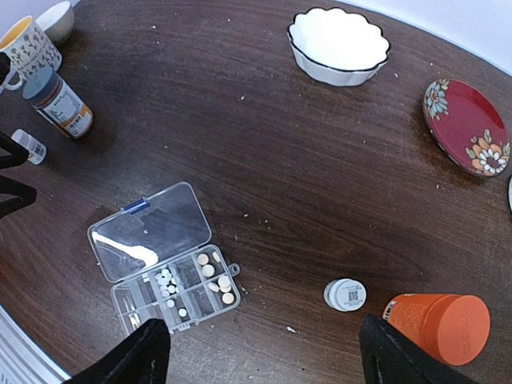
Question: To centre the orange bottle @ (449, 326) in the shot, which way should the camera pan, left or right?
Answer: right

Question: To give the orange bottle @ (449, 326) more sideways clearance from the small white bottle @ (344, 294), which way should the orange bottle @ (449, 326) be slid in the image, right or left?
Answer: right

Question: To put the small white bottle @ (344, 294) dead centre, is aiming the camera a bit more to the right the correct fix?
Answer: yes

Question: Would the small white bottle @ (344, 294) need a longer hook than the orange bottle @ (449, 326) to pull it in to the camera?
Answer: yes

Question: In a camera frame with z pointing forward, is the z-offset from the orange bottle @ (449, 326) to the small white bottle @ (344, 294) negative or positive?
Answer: positive

